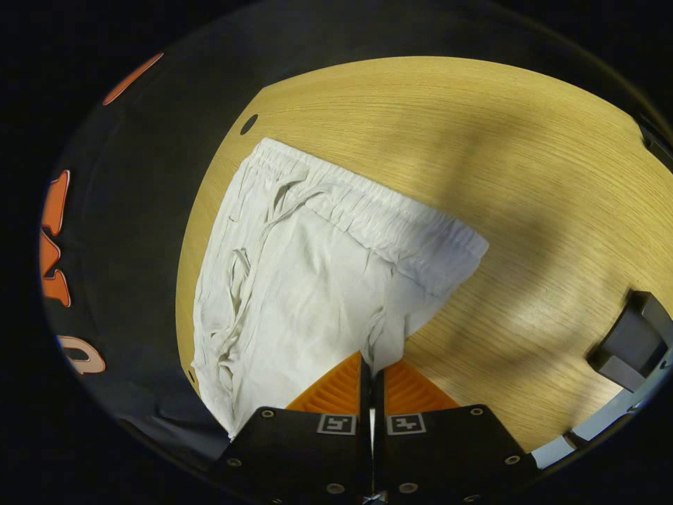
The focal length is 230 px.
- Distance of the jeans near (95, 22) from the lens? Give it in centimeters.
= No jeans in this image
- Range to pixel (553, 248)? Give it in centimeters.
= 8.0
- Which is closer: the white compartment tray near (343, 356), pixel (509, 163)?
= Not in view
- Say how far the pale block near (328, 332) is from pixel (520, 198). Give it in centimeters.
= Not in the image
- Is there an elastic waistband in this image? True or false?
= True
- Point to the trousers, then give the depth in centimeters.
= (296, 294), 18.8 centimeters
